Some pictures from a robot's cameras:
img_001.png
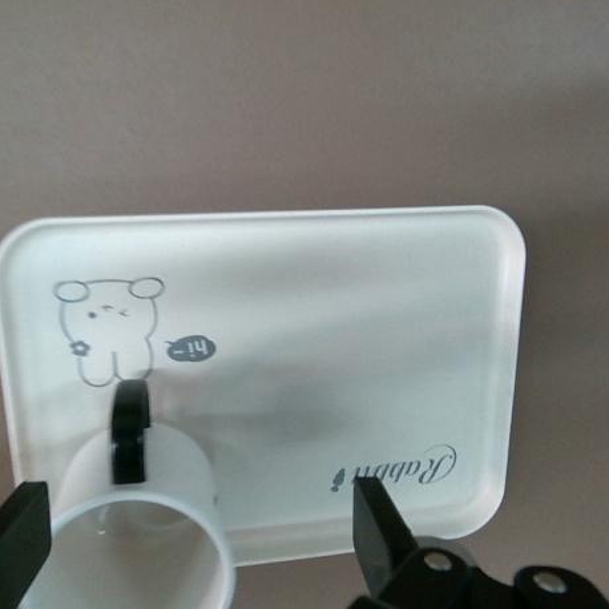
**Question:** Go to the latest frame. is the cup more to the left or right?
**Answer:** left

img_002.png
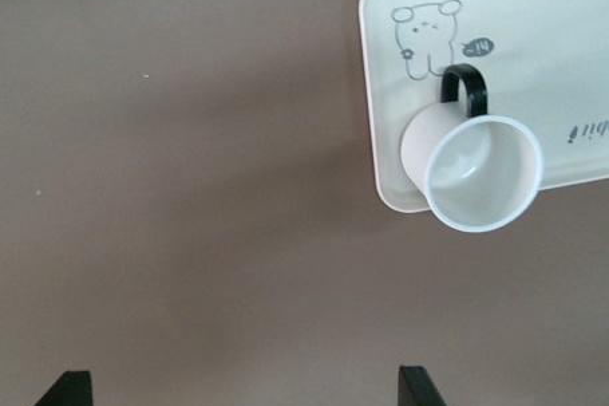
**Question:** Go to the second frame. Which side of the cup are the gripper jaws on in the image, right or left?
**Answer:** left

